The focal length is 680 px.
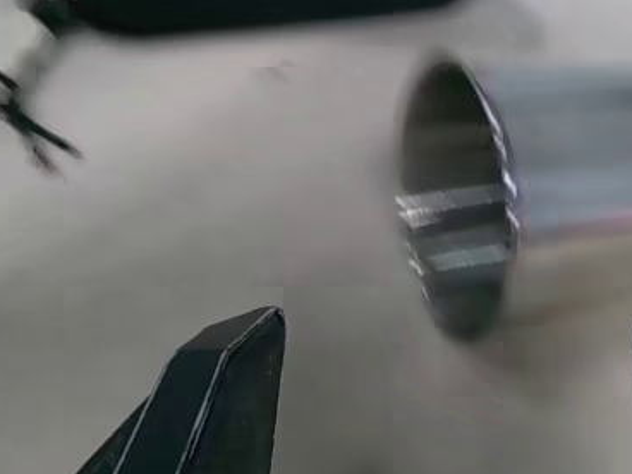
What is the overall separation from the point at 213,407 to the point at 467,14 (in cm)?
23.1

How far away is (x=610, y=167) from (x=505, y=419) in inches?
2.13

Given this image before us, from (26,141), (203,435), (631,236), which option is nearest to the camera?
(203,435)

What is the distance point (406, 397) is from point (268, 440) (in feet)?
0.163

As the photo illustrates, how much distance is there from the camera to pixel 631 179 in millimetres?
130

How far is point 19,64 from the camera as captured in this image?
241 millimetres

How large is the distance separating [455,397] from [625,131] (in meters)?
0.065

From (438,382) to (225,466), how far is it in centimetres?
7.3

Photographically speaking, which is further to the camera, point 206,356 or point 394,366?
point 394,366

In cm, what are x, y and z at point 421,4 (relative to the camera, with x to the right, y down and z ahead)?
(4.1, -9.0, 25.9)

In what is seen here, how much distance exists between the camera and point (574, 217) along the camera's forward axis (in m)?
0.125

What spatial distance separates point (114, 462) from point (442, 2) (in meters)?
0.235

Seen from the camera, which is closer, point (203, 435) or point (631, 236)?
point (203, 435)

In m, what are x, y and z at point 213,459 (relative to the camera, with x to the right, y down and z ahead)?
(-0.010, 0.023, 0.069)

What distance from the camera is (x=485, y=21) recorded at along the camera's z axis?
258 millimetres

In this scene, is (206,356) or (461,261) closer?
(206,356)

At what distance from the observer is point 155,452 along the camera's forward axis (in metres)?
0.065

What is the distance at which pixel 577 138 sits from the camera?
129 mm

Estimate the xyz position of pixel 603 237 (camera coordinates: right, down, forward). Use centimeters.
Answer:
(5.7, 0.0, 12.8)

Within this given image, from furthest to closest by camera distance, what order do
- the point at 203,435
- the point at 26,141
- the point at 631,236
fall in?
the point at 26,141 > the point at 631,236 > the point at 203,435

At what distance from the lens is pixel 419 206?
17.9 cm

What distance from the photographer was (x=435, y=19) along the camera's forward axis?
26.1cm

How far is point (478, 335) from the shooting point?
146 millimetres
